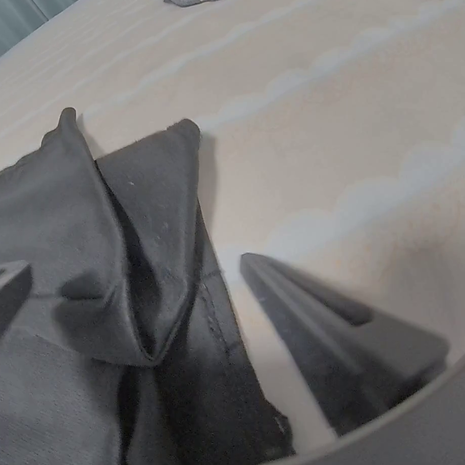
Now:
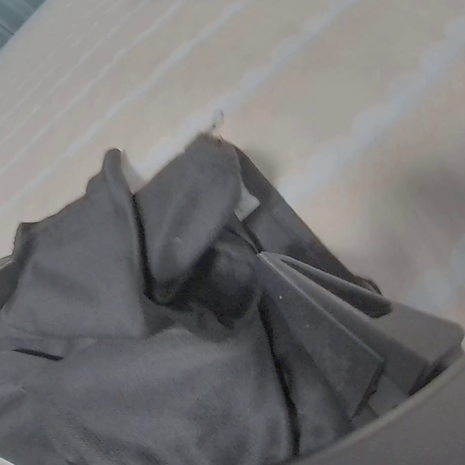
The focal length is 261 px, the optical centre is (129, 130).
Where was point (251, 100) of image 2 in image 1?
[226, 133]
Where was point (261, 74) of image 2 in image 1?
[247, 105]
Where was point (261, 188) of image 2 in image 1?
[197, 242]
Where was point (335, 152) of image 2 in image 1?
[305, 225]
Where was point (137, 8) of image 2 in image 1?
[154, 15]
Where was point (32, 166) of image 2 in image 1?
[5, 149]
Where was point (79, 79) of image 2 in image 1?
[77, 73]
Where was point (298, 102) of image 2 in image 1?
[279, 147]
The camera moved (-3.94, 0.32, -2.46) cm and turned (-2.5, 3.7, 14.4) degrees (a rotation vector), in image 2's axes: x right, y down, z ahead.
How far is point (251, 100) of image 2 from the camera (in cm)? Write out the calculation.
In image 1: (226, 133)
Lens distortion: too large to triangulate
Depth by eye ≈ 16.1 cm
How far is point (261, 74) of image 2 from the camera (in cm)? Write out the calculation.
In image 1: (247, 105)
Lens distortion: too large to triangulate
Depth by eye ≈ 16.5 cm
